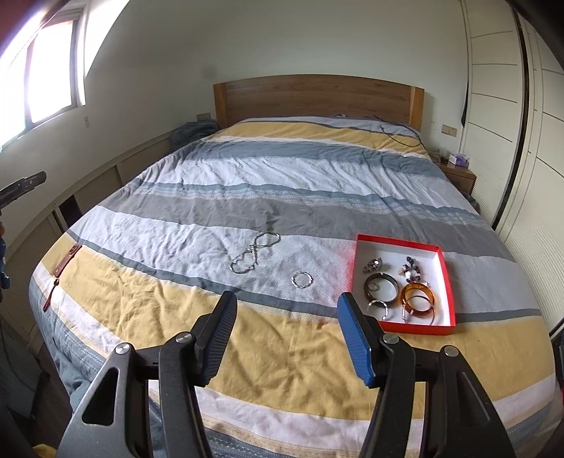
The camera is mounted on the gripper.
> Which is more close to camera, the surface at 308,425 or the surface at 320,345?
surface at 308,425
> Find the depth of the surface at 458,267. I need it in millimeters. Leave out the unit.
400
> The surface at 414,298 and the surface at 408,237: which of them is farther from the lens?
surface at 408,237
> The surface at 412,245 — depth? I need it in millimeters. Leave out the unit.
431
